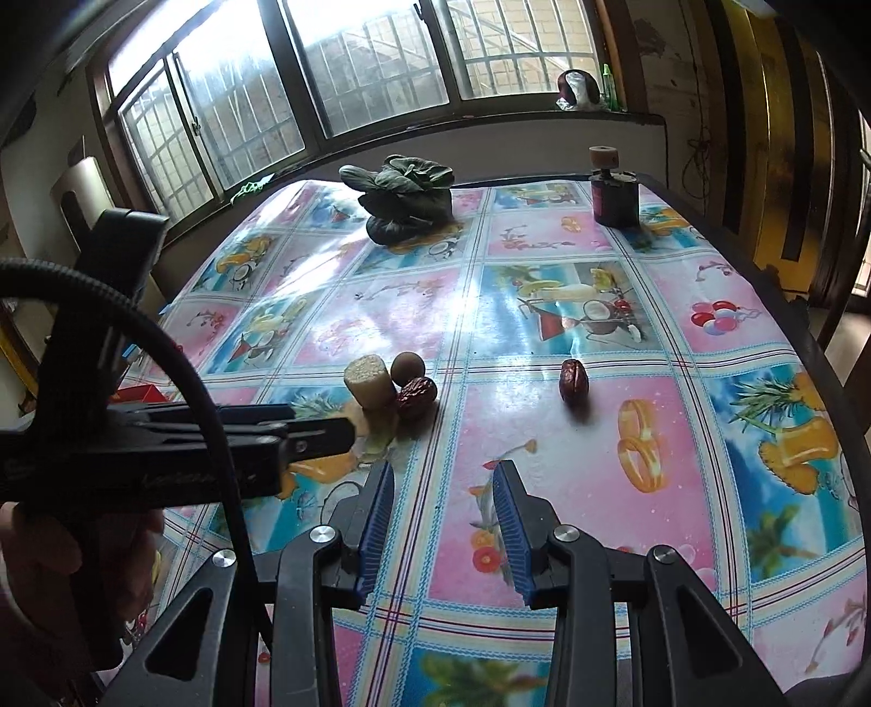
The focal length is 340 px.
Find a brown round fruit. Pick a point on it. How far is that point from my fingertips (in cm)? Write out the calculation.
Where the fingertips would meet: at (441, 478), depth ~ 12.9 cm
Brown round fruit: at (409, 366), depth ~ 20.1 cm
Forward = object depth - fingertip depth = 20.1 - 12.9 = 7.2 cm
Right of the fingertips ~ -1.8 cm
Down from the fingertips ~ -4.8 cm
Straight-line distance = sqrt(forward**2 + right**2 + down**2) = sqrt(7.2**2 + (-1.8)**2 + (-4.8)**2) = 8.8 cm
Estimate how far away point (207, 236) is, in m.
1.33
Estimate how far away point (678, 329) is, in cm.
18.9
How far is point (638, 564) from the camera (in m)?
0.07
